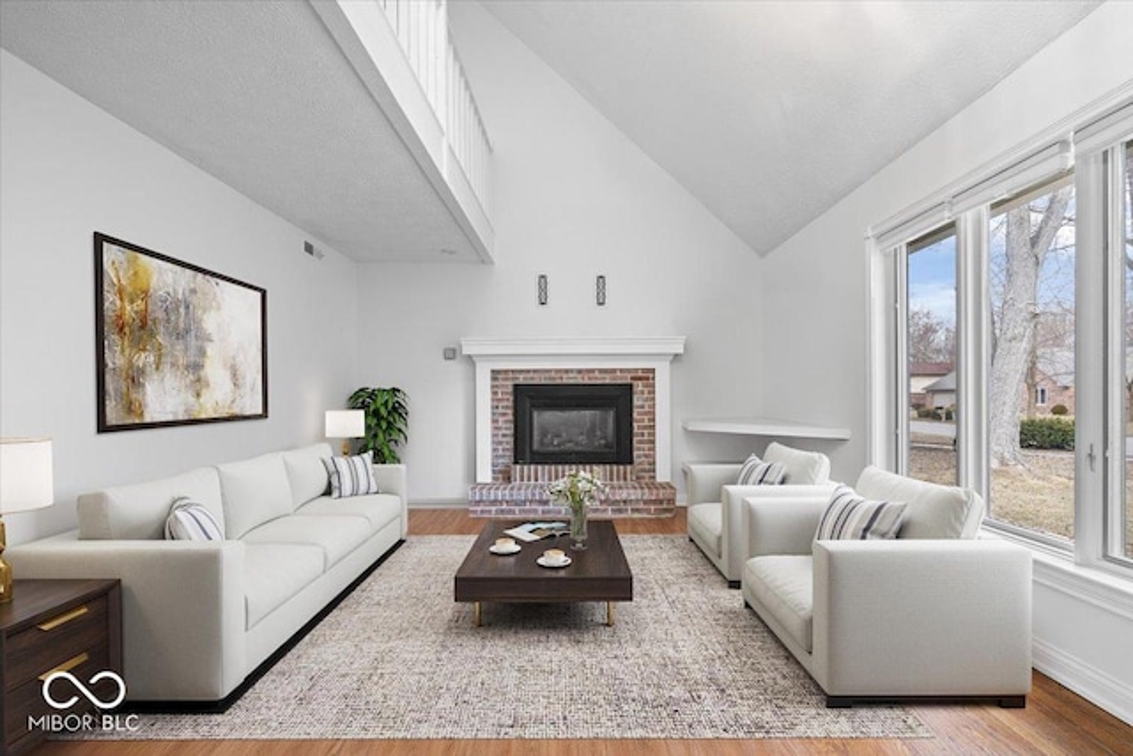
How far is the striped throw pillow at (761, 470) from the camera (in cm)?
454.7
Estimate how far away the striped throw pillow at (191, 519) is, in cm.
298.4
